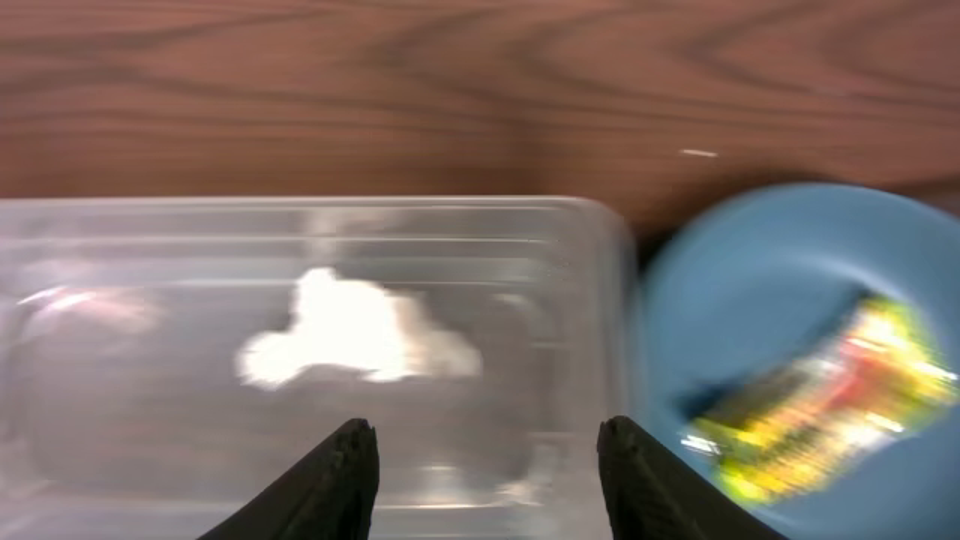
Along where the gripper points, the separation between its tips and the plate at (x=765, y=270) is 17 centimetres.
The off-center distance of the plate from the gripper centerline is 16 centimetres to the right.
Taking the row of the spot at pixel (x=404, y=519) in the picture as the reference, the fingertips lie above it.
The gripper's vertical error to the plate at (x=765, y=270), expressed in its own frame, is 4 centimetres down.
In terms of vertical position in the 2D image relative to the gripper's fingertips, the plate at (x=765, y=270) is further up.
